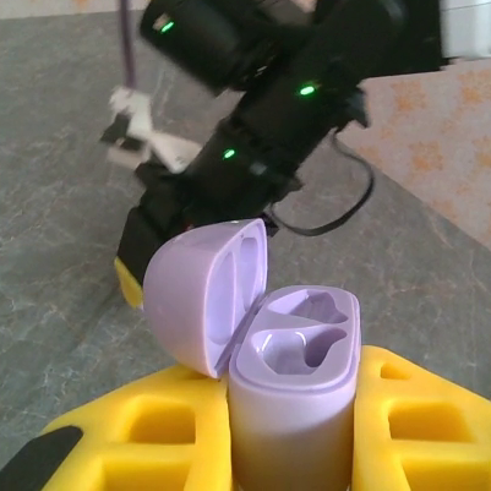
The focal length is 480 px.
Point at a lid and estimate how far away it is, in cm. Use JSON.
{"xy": [208, 293], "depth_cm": 7.1}
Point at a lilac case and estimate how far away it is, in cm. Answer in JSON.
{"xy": [290, 387], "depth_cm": 6.8}
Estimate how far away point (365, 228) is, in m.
0.583
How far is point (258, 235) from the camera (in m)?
0.101
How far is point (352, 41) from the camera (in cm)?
23.5
